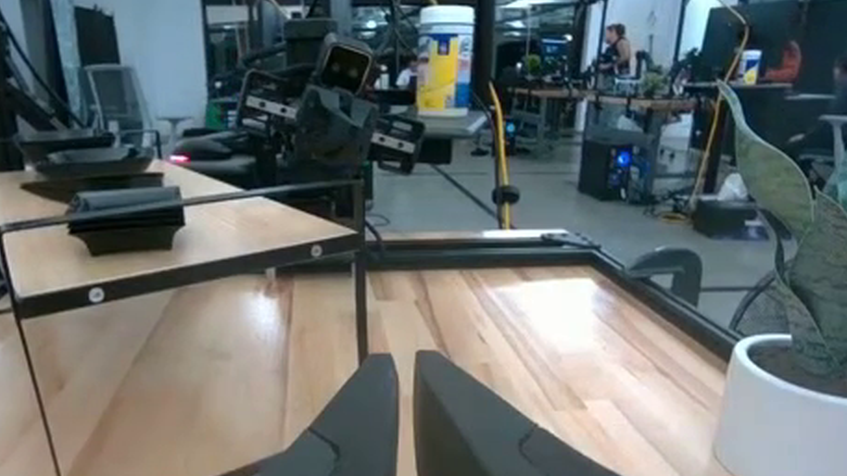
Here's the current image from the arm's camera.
fingertips—the potted plant @ (x=825, y=406) distance (centimetres)? Digits only. -> 34.2
